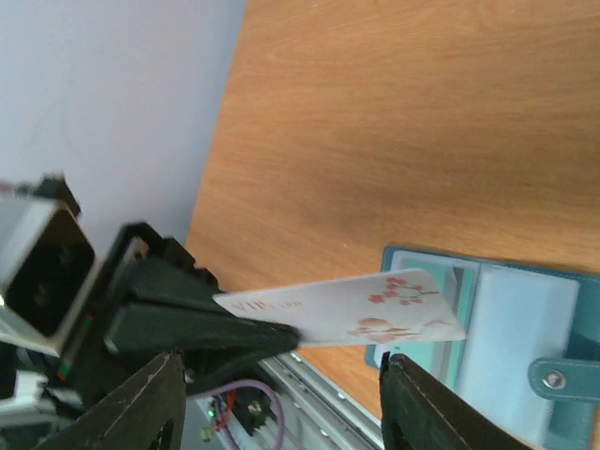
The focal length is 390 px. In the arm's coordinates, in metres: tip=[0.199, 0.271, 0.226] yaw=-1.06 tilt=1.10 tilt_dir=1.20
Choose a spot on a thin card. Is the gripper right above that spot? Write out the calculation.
Thin card: at (386, 307)
Going straight down, the gripper lands at: (557, 364)
Offset right in the picture ≈ -0.004 m
Offset up in the picture ≈ 0.019 m
Picture right, in the arm's axes = (cos(yaw), sin(yaw)) = (cos(-1.06), sin(-1.06)) = (0.489, -0.872)
Picture up, in the arm's axes = (-sin(yaw), cos(yaw)) = (0.872, 0.489)
Move = offset right * picture right + offset up * picture up = -0.004 * (0.489, -0.872) + 0.019 * (0.872, 0.489) = (0.015, 0.013) m
Goal = tip + move = (0.199, 0.271) + (0.015, 0.013) = (0.214, 0.284) m
Distance to move = sqrt(0.015^2 + 0.013^2) = 0.01985 m
Lined up (within 0.02 m)? 0.01985 < 0.02, so yes
